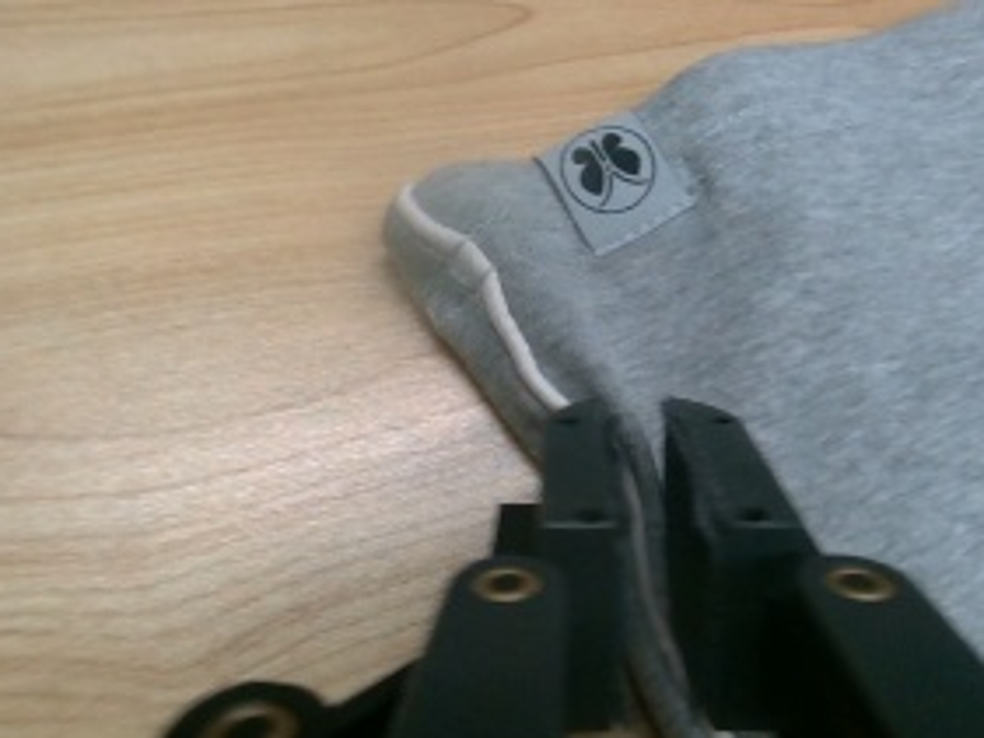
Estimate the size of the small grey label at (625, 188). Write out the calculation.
Real span ~ 1.8 cm
Edge pixels: (592, 130), (647, 228)
Apparent span = sqrt((647 - 592)**2 + (228 - 130)**2) = 112 px
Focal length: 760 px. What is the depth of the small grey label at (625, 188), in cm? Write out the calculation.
Distance = focal length * real span / apparent span = 760 * 1.8 / 112 = 12.2 cm
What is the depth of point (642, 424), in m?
0.097
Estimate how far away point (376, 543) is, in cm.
10.7
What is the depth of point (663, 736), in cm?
8.9
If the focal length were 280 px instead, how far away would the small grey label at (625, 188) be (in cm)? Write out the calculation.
Distance = focal length * real span / apparent span = 280 * 1.8 / 112 = 4.5 cm
